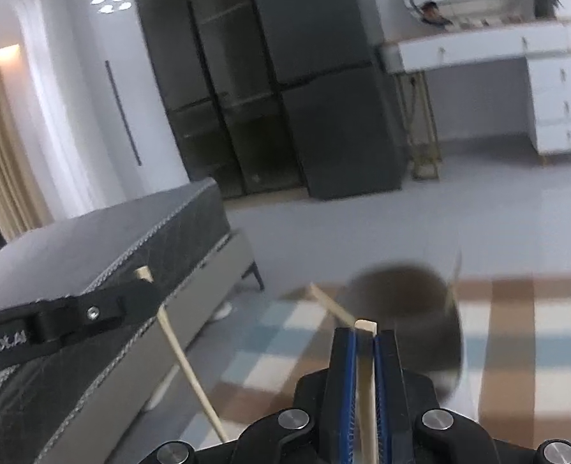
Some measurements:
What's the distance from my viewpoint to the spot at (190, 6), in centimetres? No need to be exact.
188 centimetres.
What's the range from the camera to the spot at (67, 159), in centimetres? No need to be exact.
253 centimetres.
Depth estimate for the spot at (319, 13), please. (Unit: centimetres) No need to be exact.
157 centimetres.
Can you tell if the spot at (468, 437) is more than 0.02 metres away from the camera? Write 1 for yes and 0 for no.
1
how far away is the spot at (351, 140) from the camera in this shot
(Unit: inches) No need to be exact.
72 inches.
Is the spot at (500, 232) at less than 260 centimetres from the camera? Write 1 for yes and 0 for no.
1
